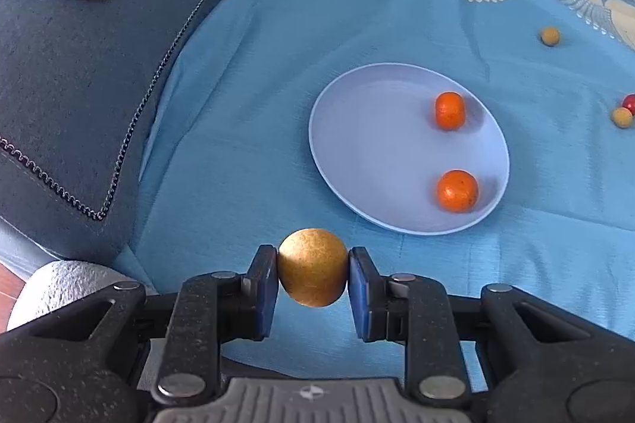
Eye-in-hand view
Q: Say which is more distant from the camera: the blue sheet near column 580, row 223 or the yellowish fruit near column 312, row 257.
A: the blue sheet
Q: teleop here, will the pale blue plate fit between the pads at 40 cm open?
A: yes
Q: Not the pixel distance, the real one: how far is the pale blue plate near column 381, row 153 from the yellowish fruit near column 312, row 257? Round it.
A: roughly 30 cm
